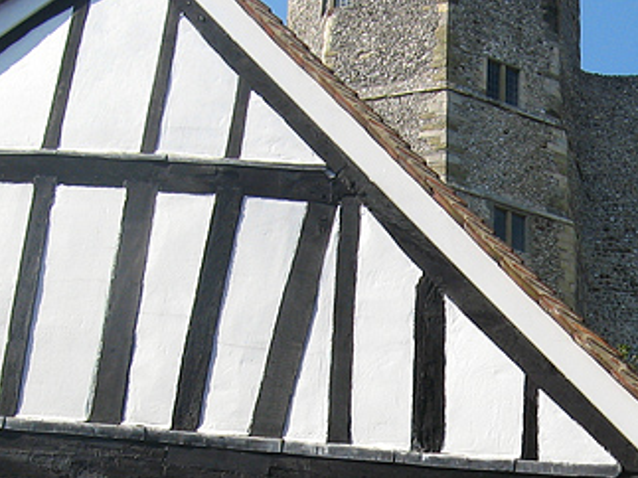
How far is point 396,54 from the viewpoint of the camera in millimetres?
32788

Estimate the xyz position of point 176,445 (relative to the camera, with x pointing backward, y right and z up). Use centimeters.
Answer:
(-723, -63, -92)

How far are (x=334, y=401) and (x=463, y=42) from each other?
1015 inches

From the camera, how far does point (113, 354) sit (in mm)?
7468

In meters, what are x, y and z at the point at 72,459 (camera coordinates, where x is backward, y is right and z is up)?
(-7.20, -1.08, -0.97)

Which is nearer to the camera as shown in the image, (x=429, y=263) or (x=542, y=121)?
(x=429, y=263)

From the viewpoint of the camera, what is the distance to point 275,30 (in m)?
8.14

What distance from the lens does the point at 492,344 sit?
24.5 ft

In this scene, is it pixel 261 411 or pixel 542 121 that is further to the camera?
pixel 542 121

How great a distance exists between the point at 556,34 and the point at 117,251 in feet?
89.4

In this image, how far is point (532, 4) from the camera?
111 feet

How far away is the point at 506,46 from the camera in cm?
3318

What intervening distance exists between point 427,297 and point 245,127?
127 cm

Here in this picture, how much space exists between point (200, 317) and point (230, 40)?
1.52 metres

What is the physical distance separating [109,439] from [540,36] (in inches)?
1086

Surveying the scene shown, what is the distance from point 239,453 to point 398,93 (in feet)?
84.1

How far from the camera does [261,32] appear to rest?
321 inches

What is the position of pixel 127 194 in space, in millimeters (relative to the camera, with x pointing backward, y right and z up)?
(-7874, -909, 208)

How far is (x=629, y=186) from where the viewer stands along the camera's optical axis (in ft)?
119

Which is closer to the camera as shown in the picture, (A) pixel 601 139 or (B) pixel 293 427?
(B) pixel 293 427

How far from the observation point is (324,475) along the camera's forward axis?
7.18m
